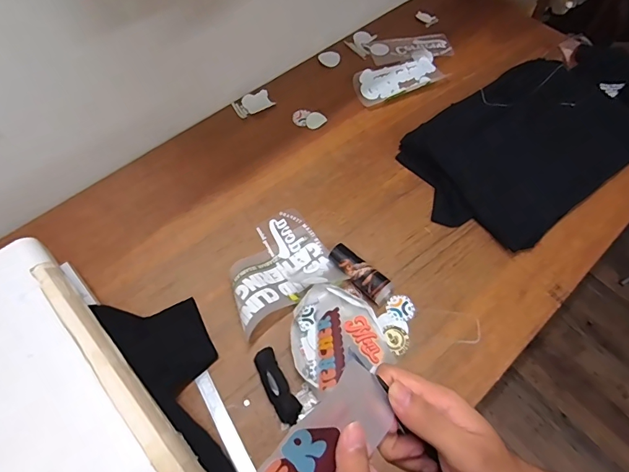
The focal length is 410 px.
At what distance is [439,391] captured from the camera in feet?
0.90

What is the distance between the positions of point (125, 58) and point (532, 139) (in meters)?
0.99

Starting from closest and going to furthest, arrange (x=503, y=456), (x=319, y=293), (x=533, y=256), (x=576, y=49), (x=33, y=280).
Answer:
(x=503, y=456) → (x=33, y=280) → (x=319, y=293) → (x=533, y=256) → (x=576, y=49)

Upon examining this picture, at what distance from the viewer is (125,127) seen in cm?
96.2

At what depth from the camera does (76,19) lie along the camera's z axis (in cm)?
81.6

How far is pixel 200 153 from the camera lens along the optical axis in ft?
3.30

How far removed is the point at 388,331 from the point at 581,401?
3.777 feet

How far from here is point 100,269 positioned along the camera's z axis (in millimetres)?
850

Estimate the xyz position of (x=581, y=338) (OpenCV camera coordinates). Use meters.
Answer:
(1.041, 0.400, 1.582)

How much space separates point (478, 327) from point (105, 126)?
908mm

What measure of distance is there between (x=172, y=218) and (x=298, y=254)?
29.5cm

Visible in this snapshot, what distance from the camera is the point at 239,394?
73.4 centimetres

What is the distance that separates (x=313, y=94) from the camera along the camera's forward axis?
3.644ft

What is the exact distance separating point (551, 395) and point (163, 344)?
141.5 cm

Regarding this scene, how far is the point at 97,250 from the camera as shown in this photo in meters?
0.87

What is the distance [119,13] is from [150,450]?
835mm

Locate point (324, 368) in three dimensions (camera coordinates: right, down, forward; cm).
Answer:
(1.8, 22.9, 70.9)

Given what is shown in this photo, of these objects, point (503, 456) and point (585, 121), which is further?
point (585, 121)

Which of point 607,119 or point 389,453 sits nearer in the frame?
point 389,453

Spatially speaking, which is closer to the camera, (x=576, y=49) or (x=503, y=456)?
(x=503, y=456)

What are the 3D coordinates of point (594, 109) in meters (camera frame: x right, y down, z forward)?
(0.707, -0.319, 1.024)

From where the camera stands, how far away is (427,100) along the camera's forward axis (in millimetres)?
1087

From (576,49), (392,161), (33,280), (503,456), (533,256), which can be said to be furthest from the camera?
(576,49)
